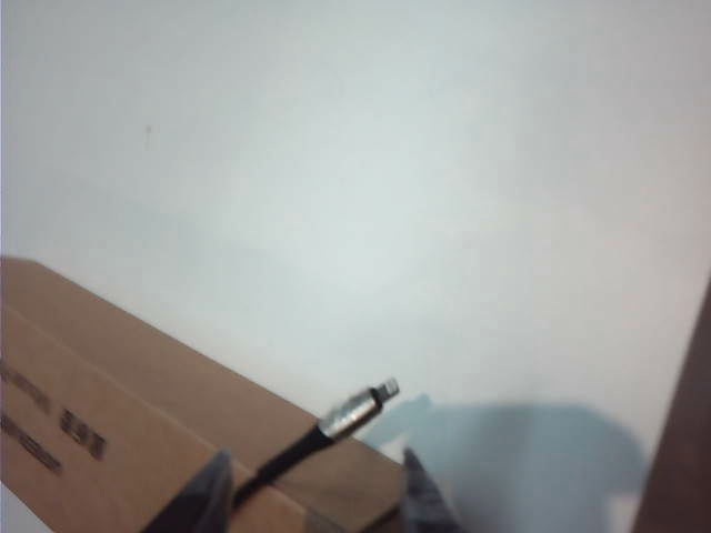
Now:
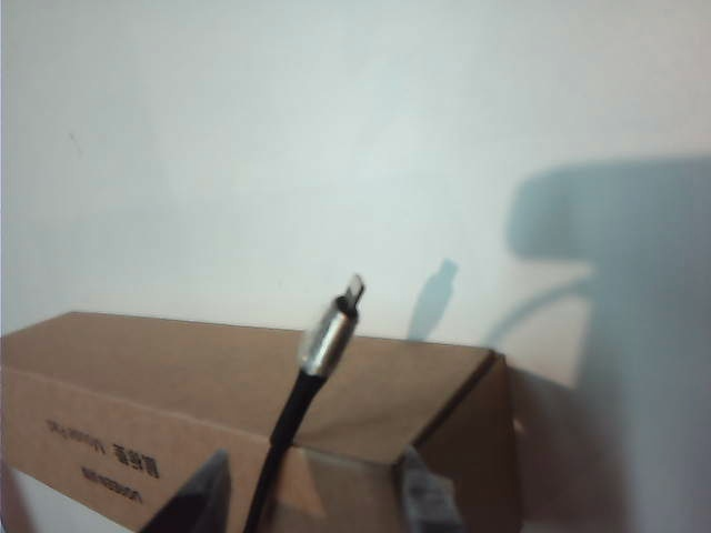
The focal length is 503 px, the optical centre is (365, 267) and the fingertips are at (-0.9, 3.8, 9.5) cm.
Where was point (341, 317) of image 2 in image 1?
[372, 403]
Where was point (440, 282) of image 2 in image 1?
[409, 410]
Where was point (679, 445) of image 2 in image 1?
out of view
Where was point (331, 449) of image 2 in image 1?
[303, 502]
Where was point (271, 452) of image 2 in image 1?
[249, 482]
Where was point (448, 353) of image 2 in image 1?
[395, 469]
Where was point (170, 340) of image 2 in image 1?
[146, 341]
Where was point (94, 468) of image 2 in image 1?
[21, 422]
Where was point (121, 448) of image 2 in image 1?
[72, 416]
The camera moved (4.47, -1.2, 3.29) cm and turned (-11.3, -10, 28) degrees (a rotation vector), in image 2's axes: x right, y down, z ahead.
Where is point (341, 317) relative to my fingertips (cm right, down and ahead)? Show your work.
Same point in image 1: (372, 403)
Lens distortion: small
With the camera's turn undone = (372, 403) rotated by (11.3, 10, -28) degrees = (496, 266)
Shift in x = 496 - 341 = 155 px
Pixels from centre = 496 - 365 = 131 px
Depth = (focal length × move right - pixels from centre × move ahead) / shift = (503 × 4.47 - 131 × 3.29) / 155 = (2248.41 - 430.99) / 155 = 1817.42 / 155 = 11.7 cm
Right of the camera = (x - centre x) × depth / focal length = (341 - 365) × 11.7 / 503 = -0.6 cm
Down from the camera = (y - centre y) × depth / focal length = (317 - 267) × 11.7 / 503 = 1.2 cm
From the fingertips = (right, down, depth) - fingertips = (-0.6, 1.2, 11.7) - (-0.9, 3.8, 9.5) = (0.3, -2.6, 2.2) cm
Would closing now pinch that exact spot? no
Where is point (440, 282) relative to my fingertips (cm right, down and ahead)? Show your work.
Same point in image 1: (409, 410)
Lens distortion: small
With the camera's turn undone = (409, 410) rotated by (11.3, 10, -28) degrees = (534, 256)
Shift in x = 534 - 440 = 94 px
Pixels from centre = 534 - 365 = 169 px
Depth = (focal length × move right - pixels from centre × move ahead) / shift = (503 × 4.47 - 169 × 3.29) / 94 = (2248.41 - 556.01) / 94 = 1692.4 / 94 = 18.0 cm
Right of the camera = (x - centre x) × depth / focal length = (440 - 365) × 18.0 / 503 = 2.7 cm
Down from the camera = (y - centre y) × depth / focal length = (282 - 267) × 18.0 / 503 = 0.5 cm
From the fingertips = (right, down, depth) - fingertips = (2.7, 0.5, 18.0) - (-0.9, 3.8, 9.5) = (3.6, -3.3, 8.5) cm
Would closing now pinch that exact spot? no
